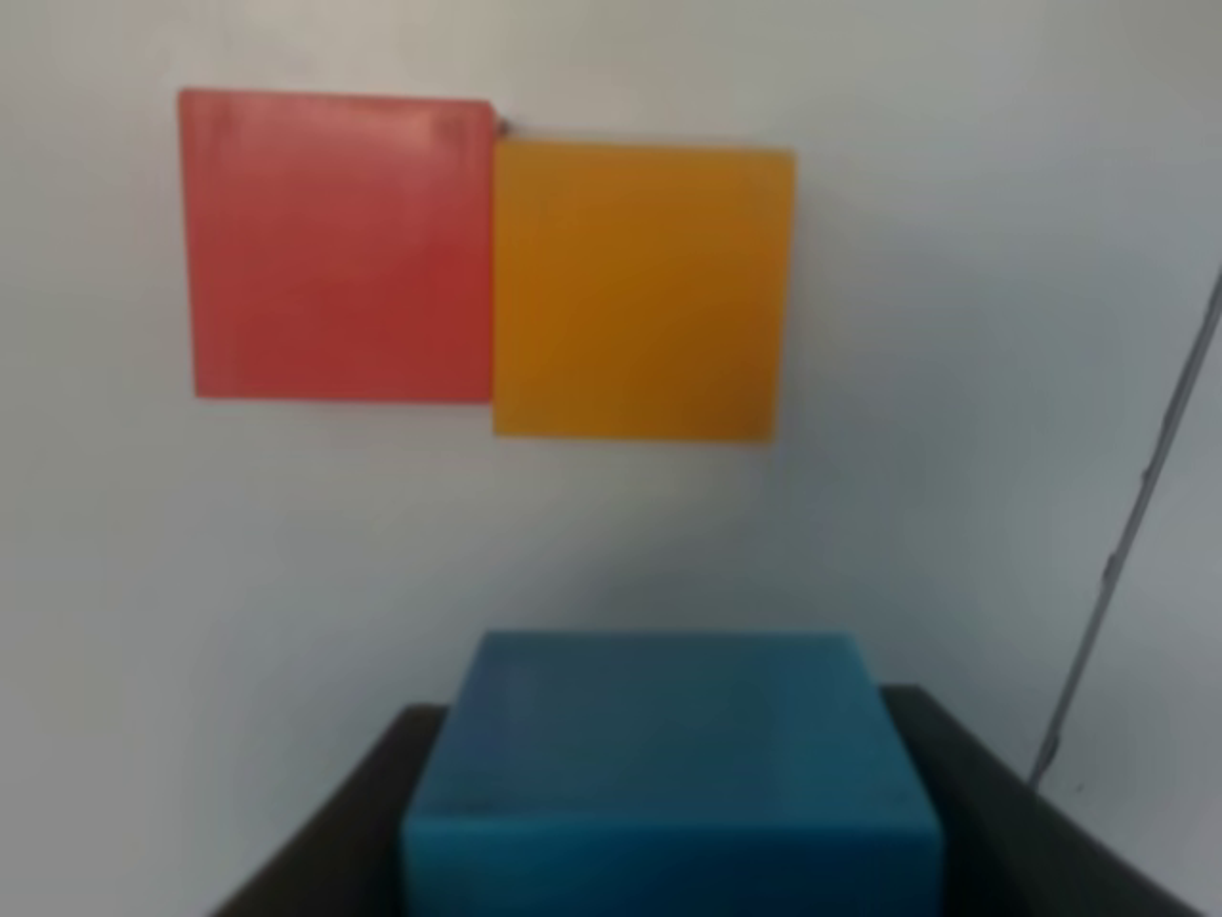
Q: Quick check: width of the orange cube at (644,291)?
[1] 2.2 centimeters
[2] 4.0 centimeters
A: [2] 4.0 centimeters
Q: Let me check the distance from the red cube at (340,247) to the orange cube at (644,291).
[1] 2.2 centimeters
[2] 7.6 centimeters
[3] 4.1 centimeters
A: [3] 4.1 centimeters
